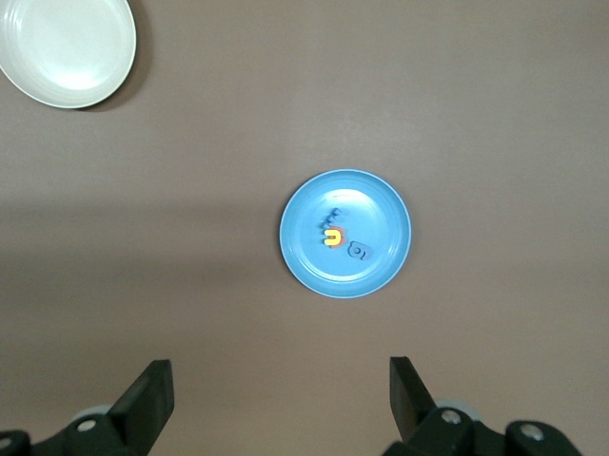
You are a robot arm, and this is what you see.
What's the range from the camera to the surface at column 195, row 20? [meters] 0.520 m
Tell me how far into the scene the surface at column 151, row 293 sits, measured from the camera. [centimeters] 58.3 cm
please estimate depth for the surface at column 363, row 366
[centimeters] 61.3 cm
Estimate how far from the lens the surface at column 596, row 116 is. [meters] 0.555 m
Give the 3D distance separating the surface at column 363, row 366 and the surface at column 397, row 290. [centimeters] 14.2 cm
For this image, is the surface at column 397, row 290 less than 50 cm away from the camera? No
